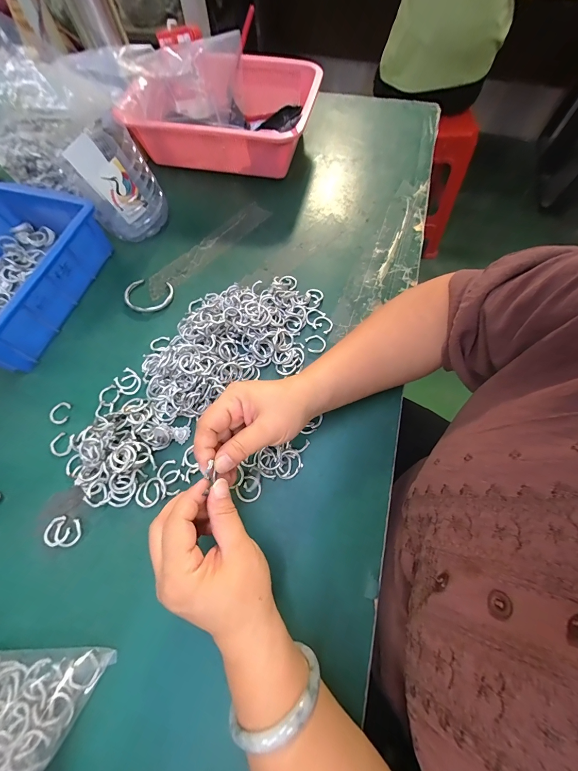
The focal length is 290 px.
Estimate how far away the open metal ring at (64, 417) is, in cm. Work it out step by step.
Opposite edges: (61, 401), (61, 425)
Physical span ~ 2.8 cm
Span in pixels = 425 - 401 = 24 px
Depth = focal length * physical span / span in pixels = 290 * 2.8 / 24 = 33.8 cm
